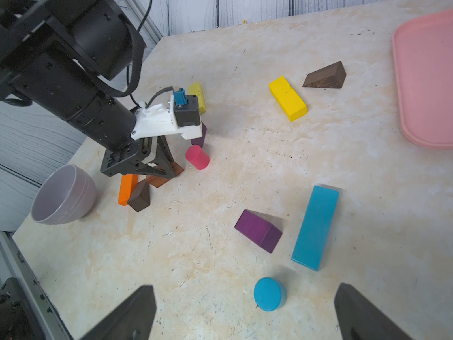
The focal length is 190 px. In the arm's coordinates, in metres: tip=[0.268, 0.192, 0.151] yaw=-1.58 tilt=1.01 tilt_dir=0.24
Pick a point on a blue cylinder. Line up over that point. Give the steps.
Blue cylinder: pixel (269, 294)
Where the gripper would land: (293, 291)
Error right in the image: about -0.020 m
Error up in the image: about -0.002 m
Image right, in the arm's axes = (cos(yaw), sin(yaw)) = (cos(-1.58), sin(-1.58)) = (-0.009, -1.000)
Image up, in the arm's axes = (-sin(yaw), cos(yaw)) = (1.000, -0.009)
Move = error right * image right + error up * image up = -0.020 * (-0.009, -1.000) + (-0.002) * (1.000, -0.009) = (-0.002, 0.020) m
Goal = tip + move = (0.268, 0.192) + (-0.002, 0.020) = (0.266, 0.212) m
Distance to move = sqrt((-0.002)^2 + 0.020^2) = 0.02010 m
Lined up before the move (within 0.02 m)? 0.02010 >= 0.02, so no
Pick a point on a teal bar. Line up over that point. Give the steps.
Teal bar: pixel (315, 227)
Where the gripper would land: (293, 291)
Error right in the image: about 0.033 m
Error up in the image: about 0.061 m
Image right, in the arm's axes = (cos(yaw), sin(yaw)) = (cos(-1.58), sin(-1.58)) = (-0.009, -1.000)
Image up, in the arm's axes = (-sin(yaw), cos(yaw)) = (1.000, -0.009)
Move = error right * image right + error up * image up = 0.033 * (-0.009, -1.000) + 0.061 * (1.000, -0.009) = (0.061, -0.034) m
Goal = tip + move = (0.268, 0.192) + (0.061, -0.034) = (0.329, 0.158) m
Distance to move = sqrt(0.061^2 + (-0.034)^2) = 0.070 m
Lined up before the move (within 0.02 m)? 0.070 >= 0.02, so no
